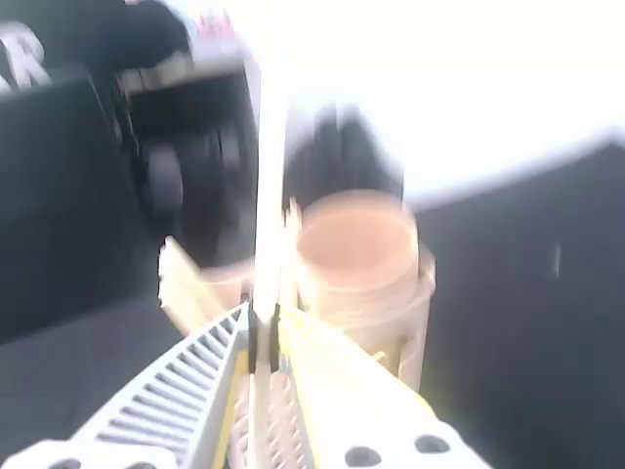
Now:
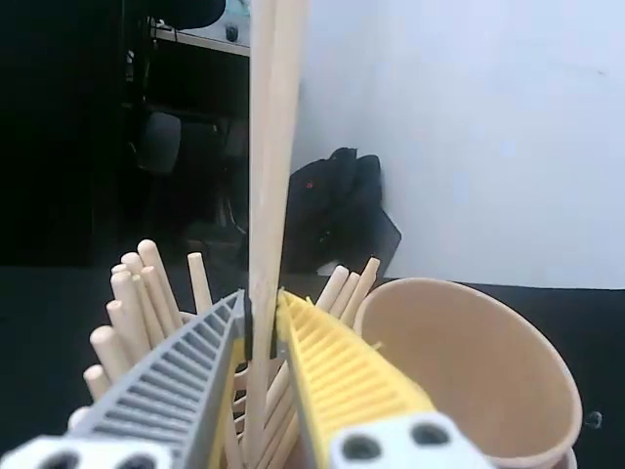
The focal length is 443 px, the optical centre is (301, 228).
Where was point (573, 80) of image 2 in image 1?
out of view
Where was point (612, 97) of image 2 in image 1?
out of view
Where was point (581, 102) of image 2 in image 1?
out of view
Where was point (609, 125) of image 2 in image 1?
out of view
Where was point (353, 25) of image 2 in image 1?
out of view
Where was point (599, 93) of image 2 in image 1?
out of view
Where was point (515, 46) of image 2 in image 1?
out of view
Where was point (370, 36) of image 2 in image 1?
out of view
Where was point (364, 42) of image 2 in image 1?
out of view
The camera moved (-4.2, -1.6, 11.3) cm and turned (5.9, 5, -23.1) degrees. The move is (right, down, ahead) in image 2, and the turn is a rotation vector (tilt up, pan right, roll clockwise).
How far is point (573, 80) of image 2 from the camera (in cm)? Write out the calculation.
Match in image 1: out of view, so can't triangulate
Depth by eye ≈ 71.7 cm
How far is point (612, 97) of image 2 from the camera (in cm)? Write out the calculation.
Match in image 1: out of view, so can't triangulate
Depth by eye ≈ 66.3 cm
